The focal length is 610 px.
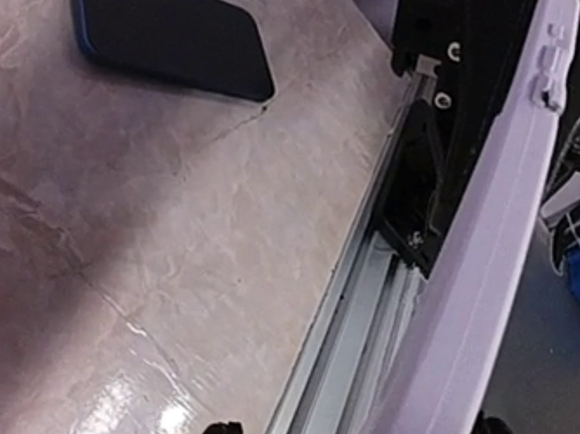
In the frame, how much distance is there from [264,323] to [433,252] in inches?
7.29

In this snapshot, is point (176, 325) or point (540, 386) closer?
point (176, 325)

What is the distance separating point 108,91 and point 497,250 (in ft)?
0.818

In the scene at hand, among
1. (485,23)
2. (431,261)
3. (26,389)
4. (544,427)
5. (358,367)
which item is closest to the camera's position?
(485,23)

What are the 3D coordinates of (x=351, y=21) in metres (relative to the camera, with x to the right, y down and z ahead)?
(0.056, -0.182, 0.551)

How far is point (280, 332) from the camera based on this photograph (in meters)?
0.321

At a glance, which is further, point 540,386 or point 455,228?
point 540,386

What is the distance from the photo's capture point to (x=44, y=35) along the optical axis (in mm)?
277

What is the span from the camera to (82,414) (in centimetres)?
22.2

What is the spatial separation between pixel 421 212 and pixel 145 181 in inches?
9.57

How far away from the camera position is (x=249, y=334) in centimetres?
30.3

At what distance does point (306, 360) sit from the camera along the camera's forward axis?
0.326 meters

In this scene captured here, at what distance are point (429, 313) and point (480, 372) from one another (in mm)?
11

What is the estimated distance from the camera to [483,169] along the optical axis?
106 mm

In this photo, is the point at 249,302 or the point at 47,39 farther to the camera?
the point at 249,302

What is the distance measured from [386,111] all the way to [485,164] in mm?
426

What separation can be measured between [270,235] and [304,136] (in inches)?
3.71

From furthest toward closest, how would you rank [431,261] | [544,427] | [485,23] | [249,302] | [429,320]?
1. [544,427]
2. [431,261]
3. [249,302]
4. [485,23]
5. [429,320]

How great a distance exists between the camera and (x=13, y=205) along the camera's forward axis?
23.4 cm

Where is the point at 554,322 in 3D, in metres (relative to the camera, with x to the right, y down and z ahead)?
(0.280, 0.118, 0.612)

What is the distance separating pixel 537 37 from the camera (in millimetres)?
131

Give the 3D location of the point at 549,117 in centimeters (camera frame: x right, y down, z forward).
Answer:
(5.1, -1.9, 11.2)

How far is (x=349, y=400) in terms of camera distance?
334 mm
